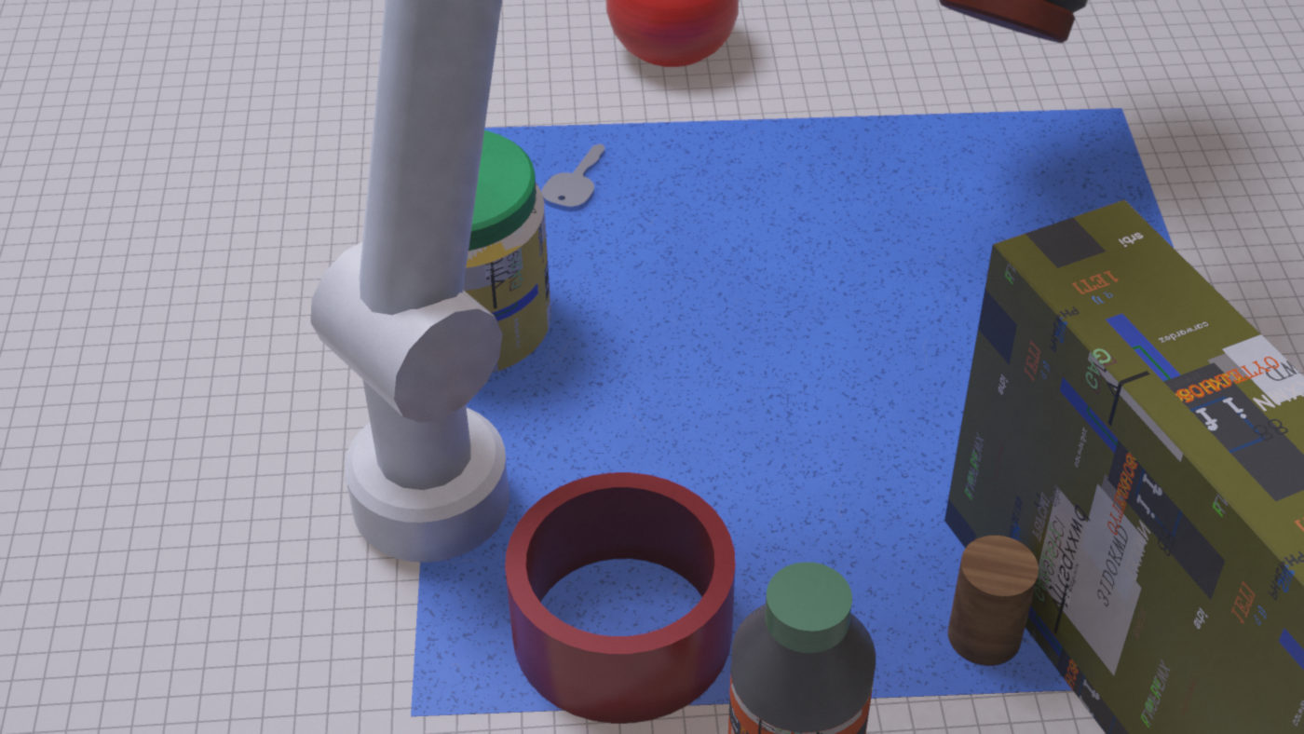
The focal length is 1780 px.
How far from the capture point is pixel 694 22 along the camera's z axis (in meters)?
0.984

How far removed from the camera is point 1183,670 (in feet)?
2.106

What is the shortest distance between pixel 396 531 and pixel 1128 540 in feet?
0.993

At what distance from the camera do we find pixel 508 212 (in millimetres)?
794

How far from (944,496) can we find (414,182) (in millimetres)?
291

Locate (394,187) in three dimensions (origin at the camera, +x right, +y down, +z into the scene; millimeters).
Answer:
(-95, -66, 660)

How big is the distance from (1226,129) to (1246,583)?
0.463m

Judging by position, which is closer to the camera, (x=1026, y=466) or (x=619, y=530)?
(x=1026, y=466)

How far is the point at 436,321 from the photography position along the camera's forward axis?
0.684 m

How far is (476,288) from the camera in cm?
80.7

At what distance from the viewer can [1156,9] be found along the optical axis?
106.7 cm

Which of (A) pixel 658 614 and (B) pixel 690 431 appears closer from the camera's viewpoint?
(A) pixel 658 614

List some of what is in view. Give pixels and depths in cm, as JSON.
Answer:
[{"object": "key", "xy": [573, 184], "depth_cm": 94.9}]

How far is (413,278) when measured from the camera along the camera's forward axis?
2.233ft

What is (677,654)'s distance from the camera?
2.277ft

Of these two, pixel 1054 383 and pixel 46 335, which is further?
pixel 46 335

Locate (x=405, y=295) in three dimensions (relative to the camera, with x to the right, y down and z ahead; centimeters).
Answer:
(-9.5, -2.7, 68.5)

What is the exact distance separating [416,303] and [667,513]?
0.143 metres
